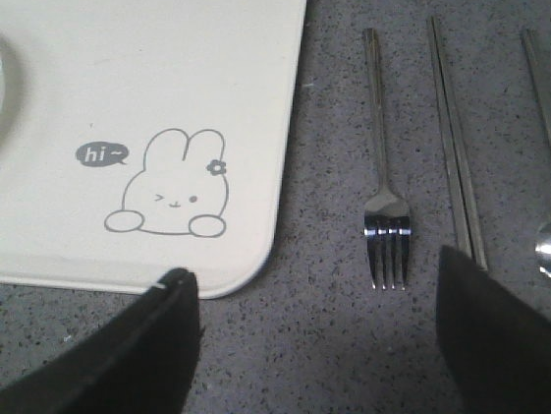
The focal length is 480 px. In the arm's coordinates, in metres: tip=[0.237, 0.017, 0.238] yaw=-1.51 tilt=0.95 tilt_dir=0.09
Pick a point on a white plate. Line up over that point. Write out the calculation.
White plate: pixel (134, 49)
Where the gripper would land: (336, 392)
Error right in the image ≈ -0.132 m
Error up in the image ≈ 0.220 m
Image right, in the arm's axes = (cos(yaw), sin(yaw)) = (cos(-1.51), sin(-1.51)) = (0.061, -0.998)
Image up, in the arm's axes = (-sin(yaw), cos(yaw)) = (0.998, 0.061)
Move = error right · image right + error up · image up = -0.132 · (0.061, -0.998) + 0.220 · (0.998, 0.061) = (0.212, 0.145) m
New position = tip + move = (0.237, 0.017) + (0.212, 0.145) = (0.449, 0.162) m
Distance to move = √(0.212² + 0.145²) = 0.257 m
Lined up before moving (within 0.02 m)? 0.257 ≥ 0.02, so no
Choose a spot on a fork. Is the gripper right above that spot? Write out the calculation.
Fork: pixel (387, 211)
Where the gripper would land: (336, 392)
Error right in the image ≈ 0.033 m
Error up in the image ≈ 0.090 m
Image right, in the arm's axes = (cos(yaw), sin(yaw)) = (cos(-1.51), sin(-1.51)) = (0.061, -0.998)
Image up, in the arm's axes = (-sin(yaw), cos(yaw)) = (0.998, 0.061)
Move = error right · image right + error up · image up = 0.033 · (0.061, -0.998) + 0.090 · (0.998, 0.061) = (0.092, -0.027) m
New position = tip + move = (0.237, 0.017) + (0.092, -0.027) = (0.329, -0.010) m
Distance to move = √(0.092² + (-0.027)²) = 0.096 m
Lined up (within 0.02 m)? 0.096 ≥ 0.02, so no
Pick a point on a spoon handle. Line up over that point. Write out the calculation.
Spoon handle: pixel (528, 35)
Where the gripper would land: (336, 392)
Error right in the image ≈ 0.141 m
Error up in the image ≈ 0.219 m
Image right, in the arm's axes = (cos(yaw), sin(yaw)) = (cos(-1.51), sin(-1.51)) = (0.061, -0.998)
Image up, in the arm's axes = (-sin(yaw), cos(yaw)) = (0.998, 0.061)
Move = error right · image right + error up · image up = 0.141 · (0.061, -0.998) + 0.219 · (0.998, 0.061) = (0.227, -0.127) m
New position = tip + move = (0.237, 0.017) + (0.227, -0.127) = (0.464, -0.110) m
Distance to move = √(0.227² + (-0.127)²) = 0.260 m
Lined up before moving (within 0.02 m)? 0.260 ≥ 0.02, so no
